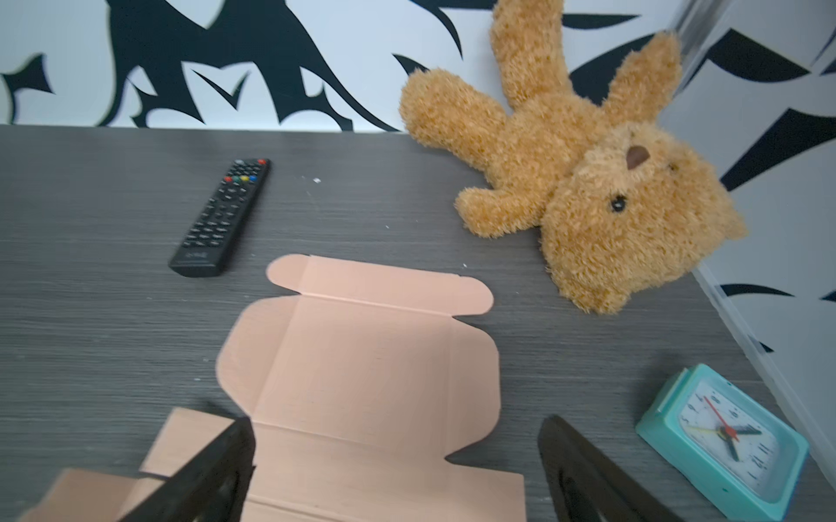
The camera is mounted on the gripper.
Compared with the jaws, the teal alarm clock at (724,438) is off to the right.
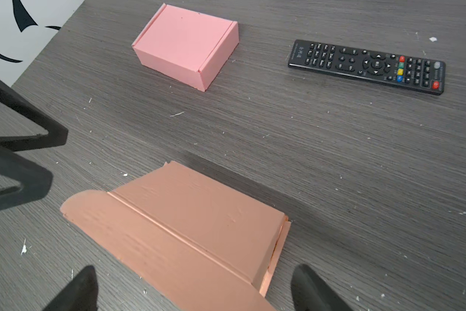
Compared with the jaws, the closed pink box at (187,45) is off to the left.
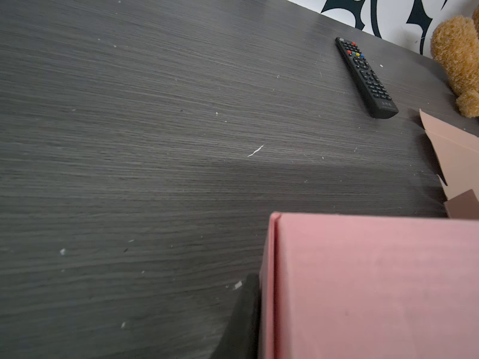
Compared with the jaws, the pink box at (407,280) is off to the right.
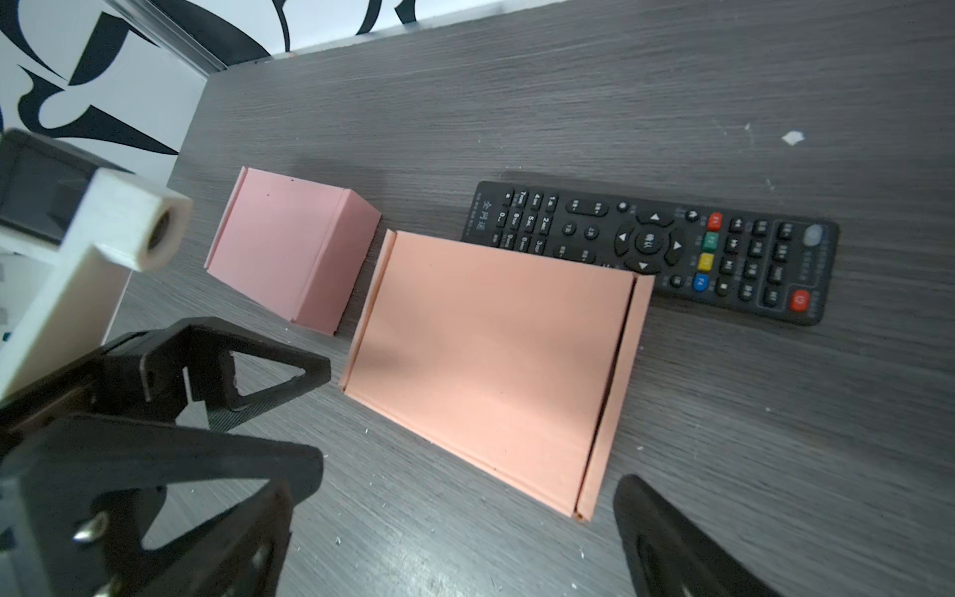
Compared with the jaws, the black remote at (672,243) is off to the right.
